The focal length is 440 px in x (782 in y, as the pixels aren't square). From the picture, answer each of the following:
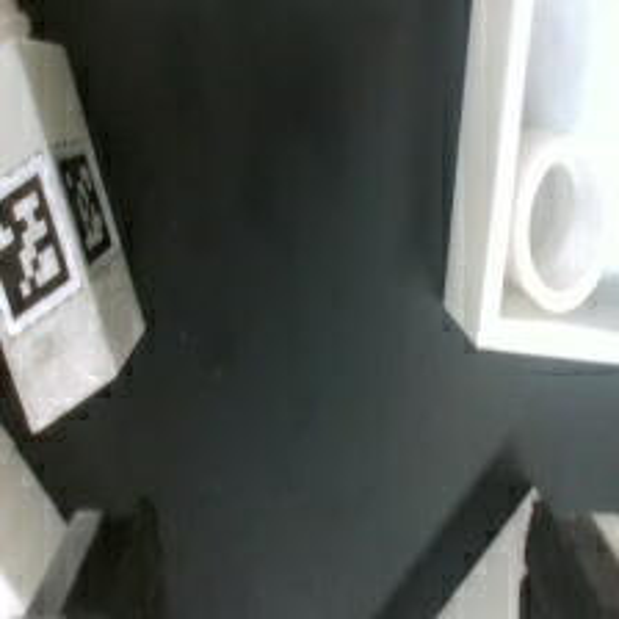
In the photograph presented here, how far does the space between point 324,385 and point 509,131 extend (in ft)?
0.27

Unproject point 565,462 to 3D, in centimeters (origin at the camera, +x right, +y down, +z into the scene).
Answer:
(10.6, 3.7, 18.5)

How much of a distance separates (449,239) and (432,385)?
0.03 metres

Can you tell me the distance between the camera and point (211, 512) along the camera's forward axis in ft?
0.58

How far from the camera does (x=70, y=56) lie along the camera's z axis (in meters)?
0.15

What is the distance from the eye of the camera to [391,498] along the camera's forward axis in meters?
0.18

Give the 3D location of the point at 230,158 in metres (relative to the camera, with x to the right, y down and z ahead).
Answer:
(-0.030, -0.030, 0.159)

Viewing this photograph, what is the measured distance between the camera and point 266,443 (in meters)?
0.17

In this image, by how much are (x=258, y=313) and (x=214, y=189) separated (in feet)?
0.10

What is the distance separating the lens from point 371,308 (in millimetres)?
170

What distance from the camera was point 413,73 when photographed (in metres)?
0.16

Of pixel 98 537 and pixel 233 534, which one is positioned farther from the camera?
pixel 233 534

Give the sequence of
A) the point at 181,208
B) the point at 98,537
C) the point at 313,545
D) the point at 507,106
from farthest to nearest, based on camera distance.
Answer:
the point at 313,545
the point at 181,208
the point at 507,106
the point at 98,537

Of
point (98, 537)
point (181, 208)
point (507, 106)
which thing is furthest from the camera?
point (181, 208)

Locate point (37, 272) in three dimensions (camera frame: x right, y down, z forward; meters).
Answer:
(-0.083, -0.005, 0.131)

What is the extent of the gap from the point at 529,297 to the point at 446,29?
61mm

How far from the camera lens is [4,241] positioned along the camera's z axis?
0.424 ft

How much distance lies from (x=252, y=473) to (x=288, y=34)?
0.10m

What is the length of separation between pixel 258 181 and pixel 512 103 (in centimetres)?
8.6

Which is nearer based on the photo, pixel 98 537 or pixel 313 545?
pixel 98 537

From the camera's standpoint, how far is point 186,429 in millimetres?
172

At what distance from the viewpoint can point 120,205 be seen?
15.8cm

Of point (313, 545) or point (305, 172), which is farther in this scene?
point (313, 545)
